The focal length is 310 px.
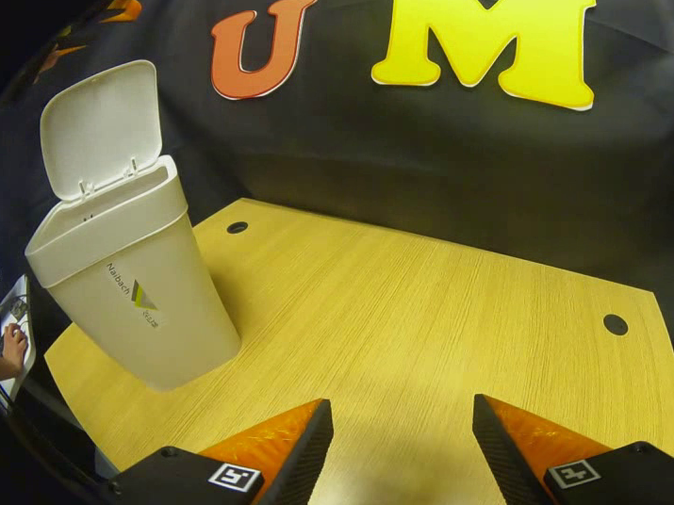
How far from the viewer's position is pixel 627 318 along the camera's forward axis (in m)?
0.369

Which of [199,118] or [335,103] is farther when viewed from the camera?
[199,118]

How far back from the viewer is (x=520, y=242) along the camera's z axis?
1.728ft

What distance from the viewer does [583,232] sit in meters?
0.432

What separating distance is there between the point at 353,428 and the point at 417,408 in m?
0.087

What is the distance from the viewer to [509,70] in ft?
1.097

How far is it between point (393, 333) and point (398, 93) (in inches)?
17.88

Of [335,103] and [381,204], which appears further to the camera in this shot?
[381,204]

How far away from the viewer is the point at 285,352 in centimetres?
44.0

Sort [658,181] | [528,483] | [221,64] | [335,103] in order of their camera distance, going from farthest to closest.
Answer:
[221,64] > [335,103] > [658,181] > [528,483]

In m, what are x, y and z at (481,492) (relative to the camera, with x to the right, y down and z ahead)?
(0.142, 0.314, 0.213)

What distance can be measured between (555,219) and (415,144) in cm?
30.5

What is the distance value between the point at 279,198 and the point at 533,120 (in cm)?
62.2

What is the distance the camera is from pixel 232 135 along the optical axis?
0.718 metres

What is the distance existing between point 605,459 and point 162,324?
0.430 m

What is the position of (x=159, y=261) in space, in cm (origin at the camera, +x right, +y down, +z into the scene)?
(-20.0, 0.8, 29.8)

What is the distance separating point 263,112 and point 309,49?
0.200 meters

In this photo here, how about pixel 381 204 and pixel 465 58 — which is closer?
pixel 465 58

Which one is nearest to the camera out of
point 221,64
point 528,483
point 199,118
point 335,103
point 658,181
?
point 528,483

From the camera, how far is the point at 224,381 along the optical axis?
41.2 cm

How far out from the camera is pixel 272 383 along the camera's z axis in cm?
39.7

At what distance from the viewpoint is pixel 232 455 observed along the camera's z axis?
0.087 meters

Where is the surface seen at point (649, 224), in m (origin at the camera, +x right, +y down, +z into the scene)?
(0.560, -0.072, 0.332)
